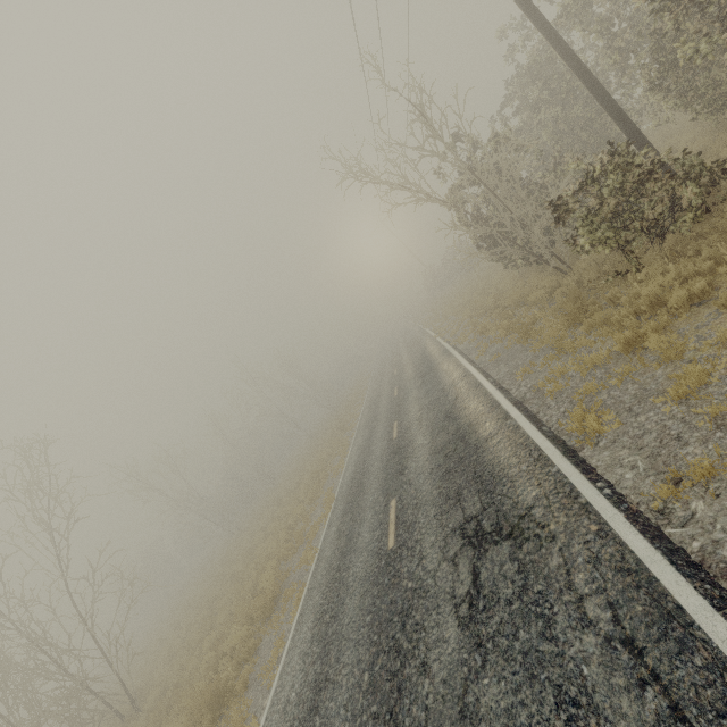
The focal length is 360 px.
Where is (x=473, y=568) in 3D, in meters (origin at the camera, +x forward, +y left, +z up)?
(5.12, -1.55, -2.89)

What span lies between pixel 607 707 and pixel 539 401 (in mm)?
5282

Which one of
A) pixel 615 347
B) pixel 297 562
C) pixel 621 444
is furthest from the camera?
pixel 297 562

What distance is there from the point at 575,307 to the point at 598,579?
21.2 feet

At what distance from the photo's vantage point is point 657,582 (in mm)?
3266

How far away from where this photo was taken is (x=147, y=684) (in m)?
17.3

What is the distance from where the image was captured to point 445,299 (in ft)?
102

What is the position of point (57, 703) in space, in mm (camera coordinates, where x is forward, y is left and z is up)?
(13547, 11409, -12679)

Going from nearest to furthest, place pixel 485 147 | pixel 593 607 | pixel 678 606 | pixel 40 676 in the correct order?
pixel 678 606
pixel 593 607
pixel 485 147
pixel 40 676

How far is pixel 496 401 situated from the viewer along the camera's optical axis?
345 inches

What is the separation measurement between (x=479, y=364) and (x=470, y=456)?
17.5ft

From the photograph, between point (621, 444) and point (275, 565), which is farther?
point (275, 565)

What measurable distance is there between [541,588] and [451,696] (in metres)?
1.51

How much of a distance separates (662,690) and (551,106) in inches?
695

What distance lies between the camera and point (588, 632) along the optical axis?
337 cm

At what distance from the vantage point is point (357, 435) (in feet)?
65.7

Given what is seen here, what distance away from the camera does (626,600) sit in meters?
3.34

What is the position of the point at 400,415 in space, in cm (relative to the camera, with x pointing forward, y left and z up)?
(1500, -152, -213)

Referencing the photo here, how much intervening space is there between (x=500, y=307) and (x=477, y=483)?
1089 cm

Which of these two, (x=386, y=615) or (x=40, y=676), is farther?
(x=40, y=676)

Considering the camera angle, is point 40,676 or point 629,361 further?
point 40,676

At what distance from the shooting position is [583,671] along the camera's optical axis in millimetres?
3164
